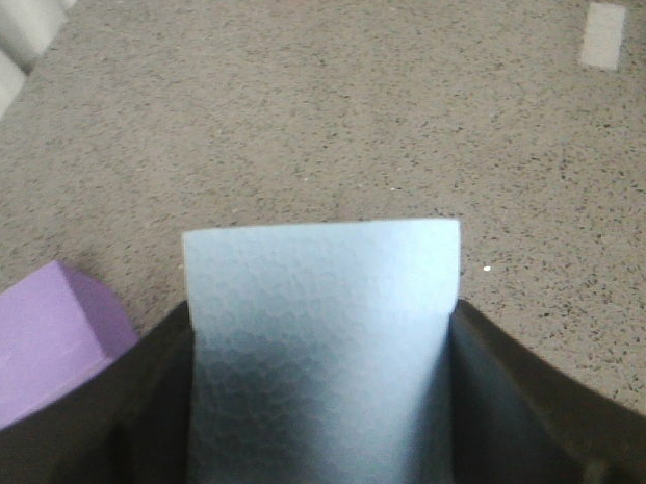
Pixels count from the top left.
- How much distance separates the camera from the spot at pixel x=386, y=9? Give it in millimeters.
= 372
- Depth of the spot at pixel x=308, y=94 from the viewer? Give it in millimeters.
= 353
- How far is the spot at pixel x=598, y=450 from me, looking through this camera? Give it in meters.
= 0.064
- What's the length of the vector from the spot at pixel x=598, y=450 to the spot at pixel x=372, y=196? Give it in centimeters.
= 26.4
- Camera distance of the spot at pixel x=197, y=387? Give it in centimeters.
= 10.2
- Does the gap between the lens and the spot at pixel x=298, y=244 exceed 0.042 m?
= Yep
